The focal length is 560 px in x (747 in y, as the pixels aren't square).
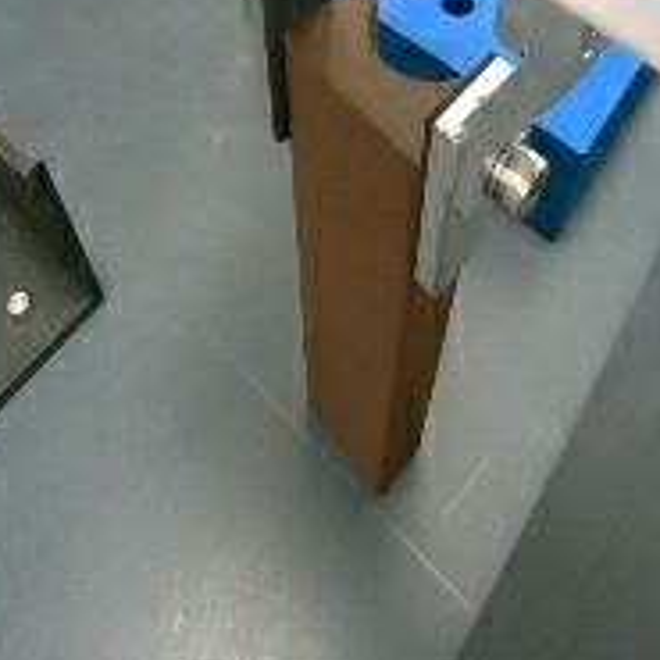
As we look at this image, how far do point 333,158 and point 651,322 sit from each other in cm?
18.9

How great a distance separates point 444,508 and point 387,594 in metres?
0.04

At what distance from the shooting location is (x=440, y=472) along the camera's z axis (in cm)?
24.7

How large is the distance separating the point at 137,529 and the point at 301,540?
7.0cm

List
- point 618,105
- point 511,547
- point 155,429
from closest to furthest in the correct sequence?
point 511,547 < point 155,429 < point 618,105

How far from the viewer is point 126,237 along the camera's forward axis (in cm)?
30.5

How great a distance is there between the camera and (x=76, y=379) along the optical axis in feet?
0.89

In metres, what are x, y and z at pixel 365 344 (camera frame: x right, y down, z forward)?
(0.011, 0.003, 0.179)

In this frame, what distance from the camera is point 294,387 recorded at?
0.872ft

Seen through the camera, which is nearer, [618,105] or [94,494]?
[94,494]

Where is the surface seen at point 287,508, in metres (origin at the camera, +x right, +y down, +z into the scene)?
(-0.018, 0.057, 0.243)

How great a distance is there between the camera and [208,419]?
0.26 m

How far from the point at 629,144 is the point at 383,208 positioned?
262 millimetres

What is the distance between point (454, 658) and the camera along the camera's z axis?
0.712 feet

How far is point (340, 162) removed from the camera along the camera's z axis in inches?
5.45

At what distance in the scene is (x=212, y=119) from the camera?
342mm

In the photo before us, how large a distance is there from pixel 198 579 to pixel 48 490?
76 mm

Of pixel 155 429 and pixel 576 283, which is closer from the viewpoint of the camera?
pixel 155 429

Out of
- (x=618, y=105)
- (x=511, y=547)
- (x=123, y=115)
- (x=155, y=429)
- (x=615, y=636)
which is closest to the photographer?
(x=615, y=636)

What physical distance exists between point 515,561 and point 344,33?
165 millimetres

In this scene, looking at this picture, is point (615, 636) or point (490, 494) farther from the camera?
point (490, 494)

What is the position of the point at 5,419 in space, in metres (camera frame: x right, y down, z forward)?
(-0.151, 0.031, 0.262)

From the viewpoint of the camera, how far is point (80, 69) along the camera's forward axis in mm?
365
